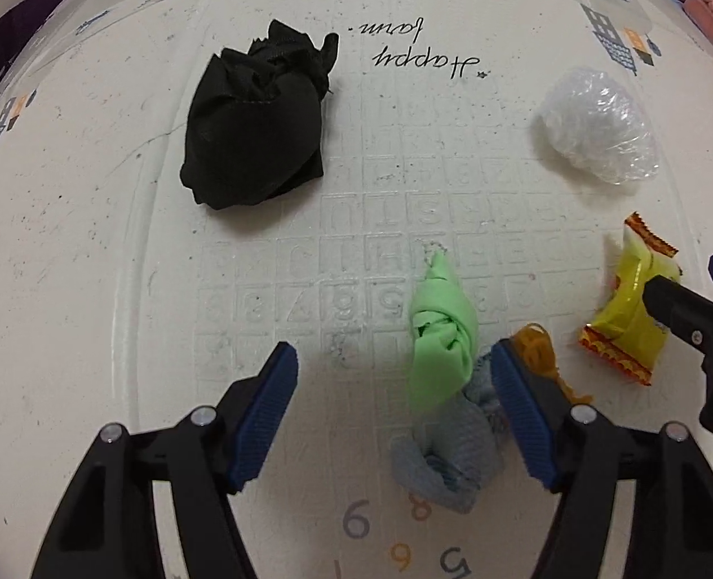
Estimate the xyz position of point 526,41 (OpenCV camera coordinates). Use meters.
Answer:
(0.137, -0.206, 0.207)

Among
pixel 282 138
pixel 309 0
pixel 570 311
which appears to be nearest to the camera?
pixel 282 138

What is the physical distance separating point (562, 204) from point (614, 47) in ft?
0.755

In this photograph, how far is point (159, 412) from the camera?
167 mm

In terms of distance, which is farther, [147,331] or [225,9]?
[225,9]

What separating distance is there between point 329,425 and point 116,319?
0.479 ft

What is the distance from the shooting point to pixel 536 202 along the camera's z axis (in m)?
0.180

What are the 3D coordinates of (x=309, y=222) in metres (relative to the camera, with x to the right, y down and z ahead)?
(-0.026, -0.036, 0.186)

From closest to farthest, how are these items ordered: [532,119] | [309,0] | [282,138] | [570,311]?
[282,138] < [570,311] < [532,119] < [309,0]

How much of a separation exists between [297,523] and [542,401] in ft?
0.475

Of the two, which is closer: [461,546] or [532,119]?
[461,546]

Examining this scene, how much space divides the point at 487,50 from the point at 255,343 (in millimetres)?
263

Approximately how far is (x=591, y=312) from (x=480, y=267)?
7.4 cm

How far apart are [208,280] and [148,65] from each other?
23.1 centimetres

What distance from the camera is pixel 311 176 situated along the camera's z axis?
0.187 meters

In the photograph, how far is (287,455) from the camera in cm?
16.1

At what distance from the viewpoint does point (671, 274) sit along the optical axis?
0.441 feet

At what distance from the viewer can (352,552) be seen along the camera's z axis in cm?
14.7

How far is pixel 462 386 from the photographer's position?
13.6 cm

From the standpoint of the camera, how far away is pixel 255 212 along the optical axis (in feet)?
0.621

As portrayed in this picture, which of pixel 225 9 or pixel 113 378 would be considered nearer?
pixel 113 378

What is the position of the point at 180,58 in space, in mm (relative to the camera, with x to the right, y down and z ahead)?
(-161, -193, 222)

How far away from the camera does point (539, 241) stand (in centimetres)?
17.5
